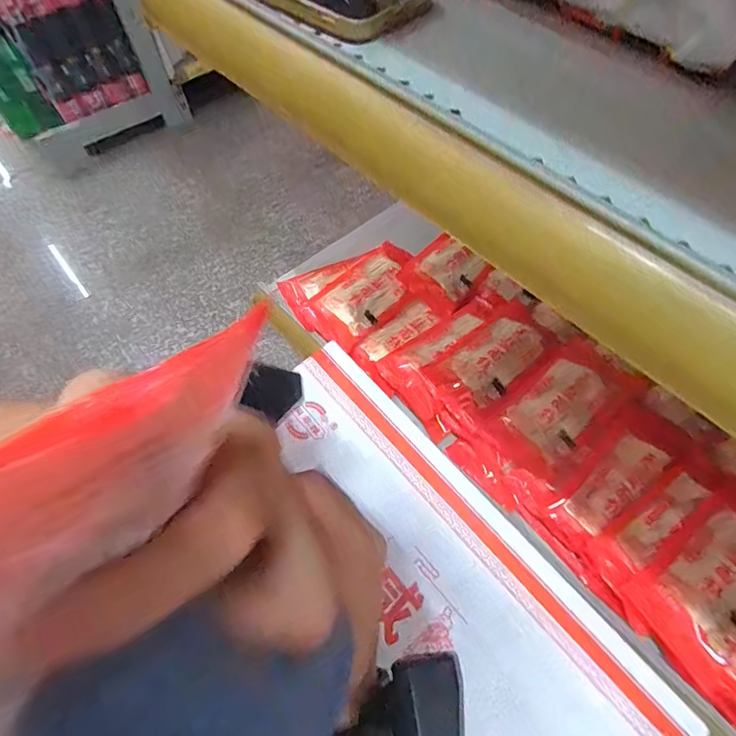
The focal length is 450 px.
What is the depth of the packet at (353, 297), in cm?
52.3
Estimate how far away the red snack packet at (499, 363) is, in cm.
45.9
